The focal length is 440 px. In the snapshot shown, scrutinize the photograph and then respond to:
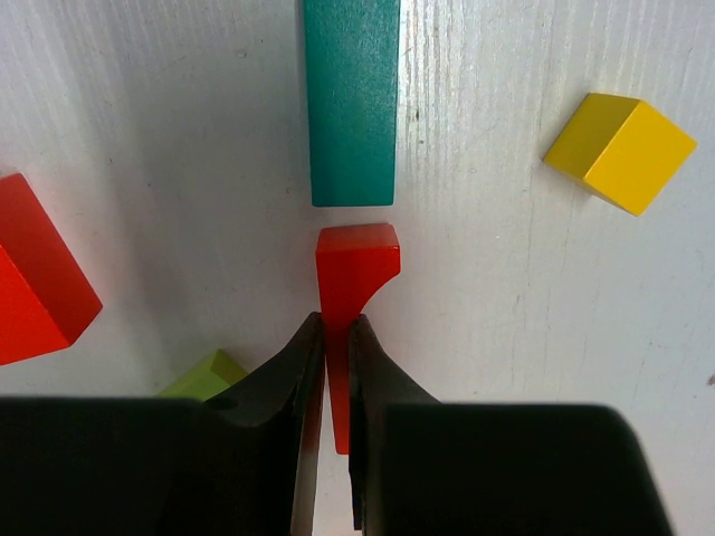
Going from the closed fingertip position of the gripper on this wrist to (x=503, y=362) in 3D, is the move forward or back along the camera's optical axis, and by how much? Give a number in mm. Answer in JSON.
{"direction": "forward", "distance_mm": 33}

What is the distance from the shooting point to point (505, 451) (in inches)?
1.28

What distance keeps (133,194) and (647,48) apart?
166mm

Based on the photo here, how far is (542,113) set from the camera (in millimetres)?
139

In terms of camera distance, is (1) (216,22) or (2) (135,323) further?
(2) (135,323)

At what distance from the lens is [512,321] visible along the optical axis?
0.568 feet

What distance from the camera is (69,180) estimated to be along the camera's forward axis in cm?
13.3

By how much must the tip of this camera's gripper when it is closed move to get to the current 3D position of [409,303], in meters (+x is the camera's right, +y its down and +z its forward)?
(0.026, -0.006, 0.015)

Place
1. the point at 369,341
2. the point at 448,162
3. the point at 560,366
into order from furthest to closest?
the point at 560,366 → the point at 448,162 → the point at 369,341

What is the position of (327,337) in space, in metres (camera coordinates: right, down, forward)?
(-0.009, 0.020, 0.138)

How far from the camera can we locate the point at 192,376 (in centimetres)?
16.2

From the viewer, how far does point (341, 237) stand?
137 millimetres

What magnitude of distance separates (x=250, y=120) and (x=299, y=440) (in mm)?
97

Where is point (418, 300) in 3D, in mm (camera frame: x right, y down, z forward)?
(23, 10, 165)

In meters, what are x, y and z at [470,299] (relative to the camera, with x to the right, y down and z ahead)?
(0.043, 0.010, 0.167)

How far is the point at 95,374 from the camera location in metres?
0.165

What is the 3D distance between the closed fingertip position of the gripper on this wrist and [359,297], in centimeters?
2.1

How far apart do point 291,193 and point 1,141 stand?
3.34 inches

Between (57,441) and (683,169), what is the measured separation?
18.8cm

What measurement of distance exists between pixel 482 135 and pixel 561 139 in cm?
2.6

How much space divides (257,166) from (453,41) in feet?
0.227

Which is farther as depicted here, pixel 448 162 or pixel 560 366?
pixel 560 366

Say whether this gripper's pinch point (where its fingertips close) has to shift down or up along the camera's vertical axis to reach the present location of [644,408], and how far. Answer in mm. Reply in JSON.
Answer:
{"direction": "down", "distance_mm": 46}

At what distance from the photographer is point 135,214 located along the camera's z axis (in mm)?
140

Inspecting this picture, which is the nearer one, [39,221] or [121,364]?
[39,221]

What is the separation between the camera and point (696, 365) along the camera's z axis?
0.194 metres

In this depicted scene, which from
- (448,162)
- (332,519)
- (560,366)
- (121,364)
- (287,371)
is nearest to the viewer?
(287,371)
